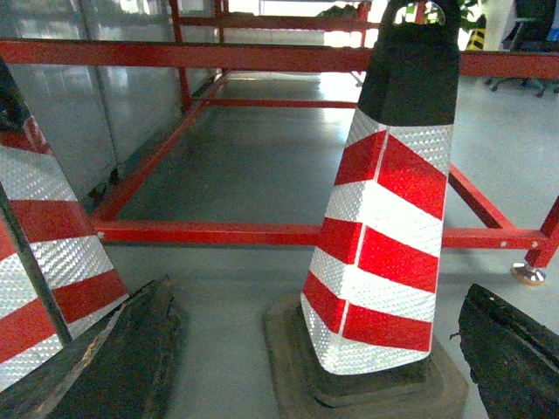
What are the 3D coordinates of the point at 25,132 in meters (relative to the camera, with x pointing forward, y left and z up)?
(0.445, 0.334, 0.110)

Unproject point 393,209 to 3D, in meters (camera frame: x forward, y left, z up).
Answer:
(0.486, -0.145, 0.012)

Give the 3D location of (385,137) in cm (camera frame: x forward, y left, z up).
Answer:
(44.4, -12.2, 10.2)

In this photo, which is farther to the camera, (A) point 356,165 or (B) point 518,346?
(A) point 356,165

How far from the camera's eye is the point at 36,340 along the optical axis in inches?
16.77

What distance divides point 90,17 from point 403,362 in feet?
4.25

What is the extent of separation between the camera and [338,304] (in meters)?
0.56

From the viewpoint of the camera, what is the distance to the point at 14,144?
42.8 cm

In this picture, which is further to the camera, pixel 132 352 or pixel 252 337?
pixel 252 337

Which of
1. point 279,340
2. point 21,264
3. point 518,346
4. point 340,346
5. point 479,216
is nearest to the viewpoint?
point 518,346

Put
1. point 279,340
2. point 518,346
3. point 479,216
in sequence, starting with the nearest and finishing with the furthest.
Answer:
1. point 518,346
2. point 279,340
3. point 479,216

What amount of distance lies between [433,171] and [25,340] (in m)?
0.56

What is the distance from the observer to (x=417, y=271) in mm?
542

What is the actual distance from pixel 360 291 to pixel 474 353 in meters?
0.45

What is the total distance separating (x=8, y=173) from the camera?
1.372ft

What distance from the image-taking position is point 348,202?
0.52 m

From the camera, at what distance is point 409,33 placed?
0.42 meters

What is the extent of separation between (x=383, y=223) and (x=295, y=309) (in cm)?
39.3

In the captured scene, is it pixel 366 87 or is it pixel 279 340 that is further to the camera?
pixel 279 340

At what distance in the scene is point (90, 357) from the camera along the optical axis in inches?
2.65

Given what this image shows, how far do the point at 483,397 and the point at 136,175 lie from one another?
1207 mm

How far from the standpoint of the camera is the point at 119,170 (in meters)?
1.36

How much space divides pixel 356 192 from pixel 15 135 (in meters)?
0.44
